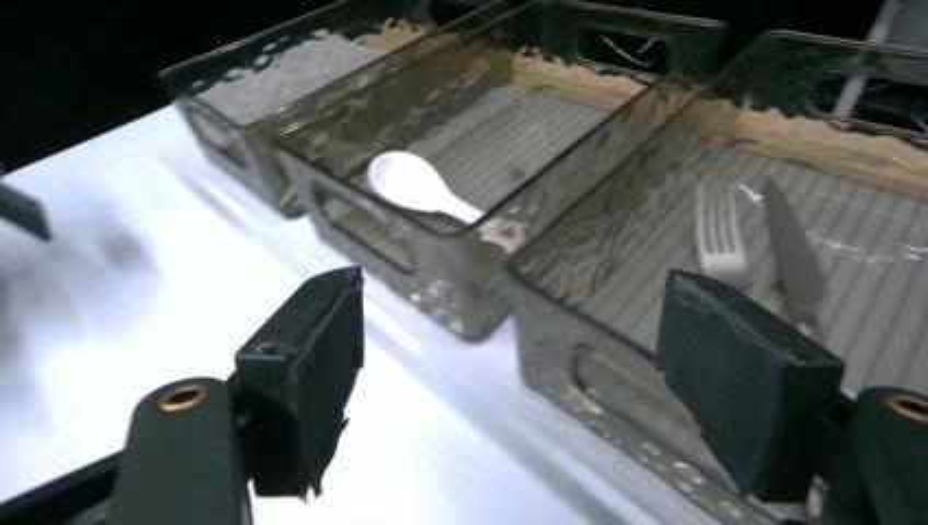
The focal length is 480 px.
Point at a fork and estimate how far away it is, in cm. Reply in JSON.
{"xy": [721, 246], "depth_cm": 26.9}
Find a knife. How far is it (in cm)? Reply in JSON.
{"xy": [804, 283], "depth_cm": 24.4}
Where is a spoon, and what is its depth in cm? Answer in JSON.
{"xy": [403, 180], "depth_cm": 32.9}
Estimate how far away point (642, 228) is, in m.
0.277
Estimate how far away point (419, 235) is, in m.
0.207
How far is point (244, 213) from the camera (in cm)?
35.7
